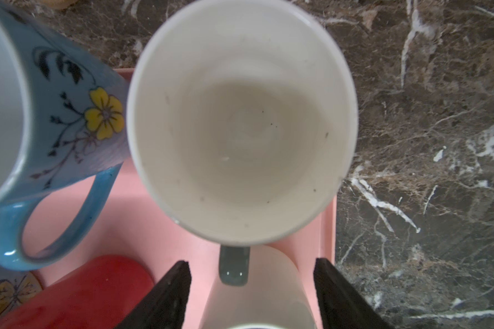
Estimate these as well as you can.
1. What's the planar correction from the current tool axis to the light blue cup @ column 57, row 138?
Approximately 7.6 centimetres to the left and 6.3 centimetres up.
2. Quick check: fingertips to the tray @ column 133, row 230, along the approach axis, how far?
I'd say 7.2 centimetres.
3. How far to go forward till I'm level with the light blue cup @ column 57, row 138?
Roughly 0.9 centimetres ahead of the tips.
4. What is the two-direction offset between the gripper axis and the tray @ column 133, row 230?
Aligning the claw with the tray @ column 133, row 230 in gripper coordinates takes 11.2 centimetres to the left and 4.8 centimetres down.
